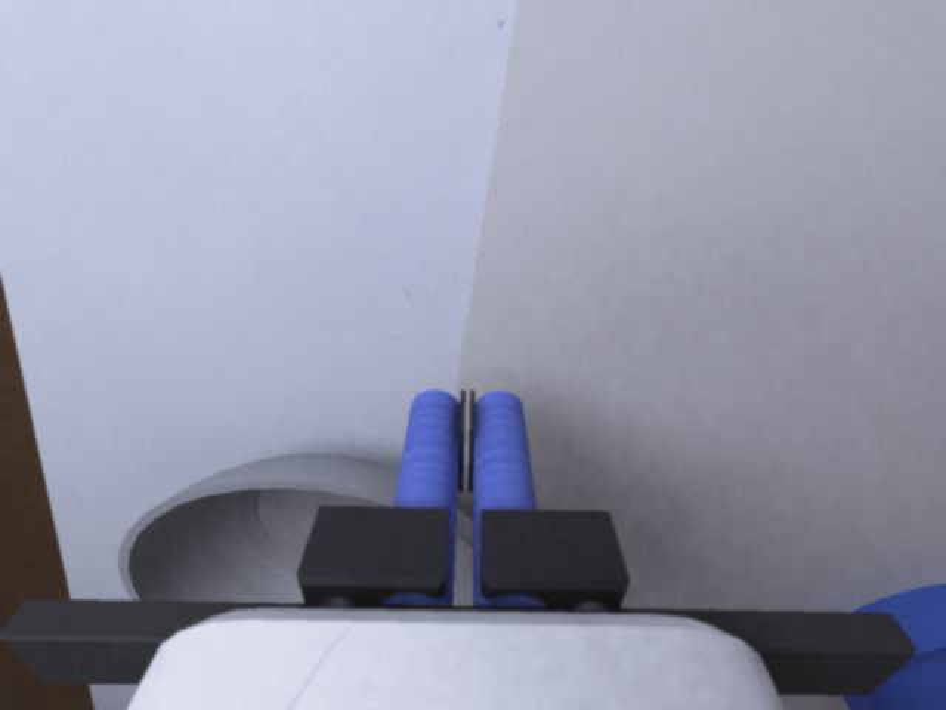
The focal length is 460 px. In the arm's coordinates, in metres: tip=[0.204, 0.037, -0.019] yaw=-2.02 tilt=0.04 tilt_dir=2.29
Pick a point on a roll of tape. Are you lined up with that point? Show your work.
Roll of tape: at (930, 639)
Going straight down, the gripper lands at: (470, 348)
Gap right in the image ~ 0.204 m
Gap up in the image ~ -0.134 m
Image right, in the arm's axes = (cos(yaw), sin(yaw)) = (cos(-2.02), sin(-2.02)) = (-0.434, -0.901)
Image up, in the arm's axes = (-sin(yaw), cos(yaw)) = (0.901, -0.434)
Move = gap right * image right + gap up * image up = 0.204 * (-0.434, -0.901) + (-0.134) * (0.901, -0.434) = (-0.209, -0.126) m
Goal = tip + move = (0.204, 0.037) + (-0.209, -0.126) = (-0.005, -0.089) m
Distance to move = sqrt((-0.209)**2 + (-0.126)**2) = 0.244 m
Lined up (within 0.02 m)? 0.244 >= 0.02, so no
